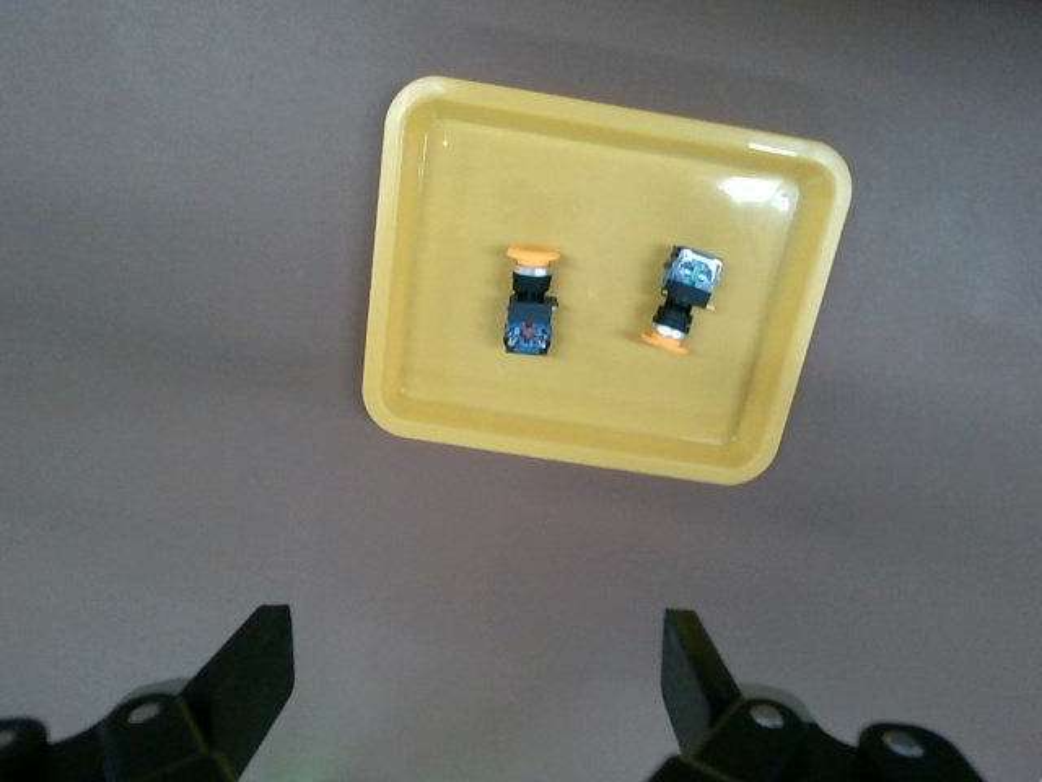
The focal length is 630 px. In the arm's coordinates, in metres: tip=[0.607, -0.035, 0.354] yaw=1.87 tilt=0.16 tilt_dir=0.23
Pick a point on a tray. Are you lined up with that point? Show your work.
Tray: at (429, 429)
Spot straight below the gripper: (511, 353)
Offset right in the image ≈ -0.067 m
Offset up in the image ≈ -0.061 m
Image right, in the arm's axes = (cos(yaw), sin(yaw)) = (cos(1.87), sin(1.87)) = (-0.295, 0.956)
Image up, in the arm's axes = (-sin(yaw), cos(yaw)) = (-0.956, -0.295)
Move = offset right · image right + offset up · image up = -0.067 · (-0.295, 0.956) + (-0.061) · (-0.956, -0.295) = (0.078, -0.046) m
Target = tip + move = (0.607, -0.035) + (0.078, -0.046) = (0.685, -0.081) m
Length of the move = √(0.078² + (-0.046)²) = 0.091 m
Lined up (within 0.02 m)? 0.091 ≥ 0.02, so no
